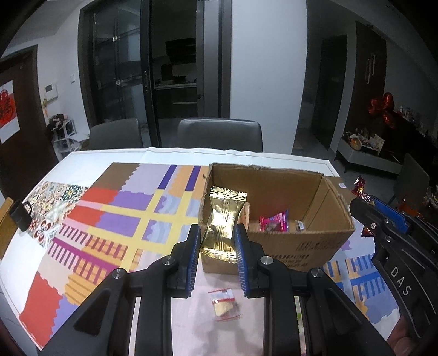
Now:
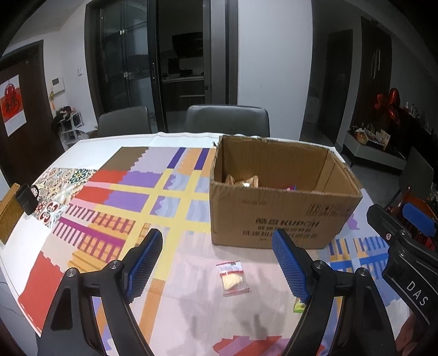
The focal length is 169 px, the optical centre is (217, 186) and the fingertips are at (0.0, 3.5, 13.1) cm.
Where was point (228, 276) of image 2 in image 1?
[219, 303]
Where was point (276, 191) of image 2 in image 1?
[266, 234]
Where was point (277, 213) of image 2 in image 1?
[267, 250]
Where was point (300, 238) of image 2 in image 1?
[290, 267]
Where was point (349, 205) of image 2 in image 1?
[340, 239]
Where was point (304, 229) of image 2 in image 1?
[294, 261]
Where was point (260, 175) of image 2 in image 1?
[251, 201]
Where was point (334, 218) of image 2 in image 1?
[325, 250]
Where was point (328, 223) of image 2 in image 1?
[318, 254]
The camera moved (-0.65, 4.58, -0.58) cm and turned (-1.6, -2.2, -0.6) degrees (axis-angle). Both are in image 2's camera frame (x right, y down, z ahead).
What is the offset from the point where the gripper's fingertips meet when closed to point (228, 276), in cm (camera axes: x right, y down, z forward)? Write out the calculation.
In image 1: (219, 303)
Lens distortion: too large to triangulate
Depth by eye ≈ 24.6 cm
Right of the camera ≈ 1.9 cm
Down from the camera ≈ 14.6 cm
From the fingertips = (right, down, depth) - fingertips = (1.9, 14.6, 24.6) - (0.0, 3.5, 13.1) = (1.9, 11.1, 11.5) cm
Would closing now pinch that exact spot? no
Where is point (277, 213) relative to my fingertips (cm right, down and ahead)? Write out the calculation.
In image 1: (267, 250)
Lens distortion: too large to triangulate
Depth by eye ≈ 21.8 cm
Right of the camera ≈ 8.2 cm
Down from the camera ≈ 3.7 cm
From the fingertips = (right, down, depth) - fingertips = (8.2, 3.7, 21.8) - (0.0, 3.5, 13.1) = (8.2, 0.2, 8.7) cm
Would closing now pinch that exact spot? no
